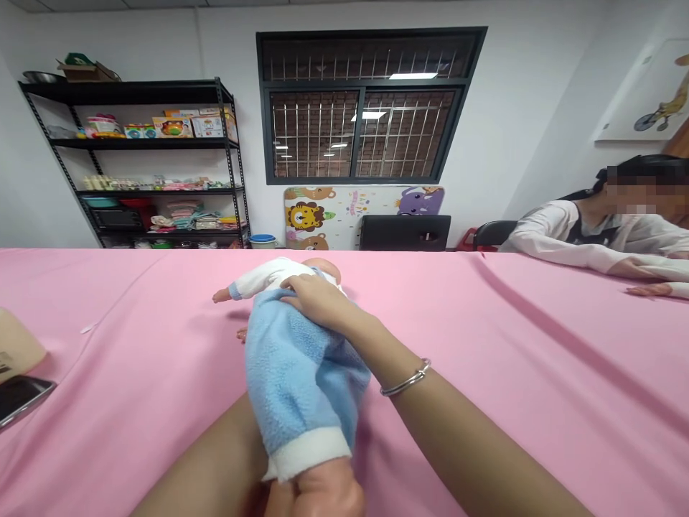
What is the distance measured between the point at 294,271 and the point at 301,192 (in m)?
1.95

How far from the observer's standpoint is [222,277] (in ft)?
1.90

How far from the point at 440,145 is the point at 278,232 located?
1892 mm

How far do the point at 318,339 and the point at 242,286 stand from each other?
19.7cm

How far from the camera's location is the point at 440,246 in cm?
286.8

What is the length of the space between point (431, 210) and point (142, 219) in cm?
302.7

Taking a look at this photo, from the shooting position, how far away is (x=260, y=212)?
2.21m

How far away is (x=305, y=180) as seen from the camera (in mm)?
2169

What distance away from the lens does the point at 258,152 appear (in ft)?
6.28

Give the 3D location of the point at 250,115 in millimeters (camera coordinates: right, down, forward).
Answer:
(-774, -1587, 1793)

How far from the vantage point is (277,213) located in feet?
7.13

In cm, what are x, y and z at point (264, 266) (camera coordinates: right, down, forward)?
(-14.2, 1.9, 38.9)

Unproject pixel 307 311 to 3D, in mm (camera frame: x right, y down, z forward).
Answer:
(-44, 84, 269)

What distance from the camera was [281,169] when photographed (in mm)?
2901

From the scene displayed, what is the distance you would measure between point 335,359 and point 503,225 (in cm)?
166.7

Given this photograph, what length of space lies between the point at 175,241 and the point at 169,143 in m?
1.19

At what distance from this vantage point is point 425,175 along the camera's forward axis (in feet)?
8.60

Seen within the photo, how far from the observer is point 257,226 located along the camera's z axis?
224.8cm
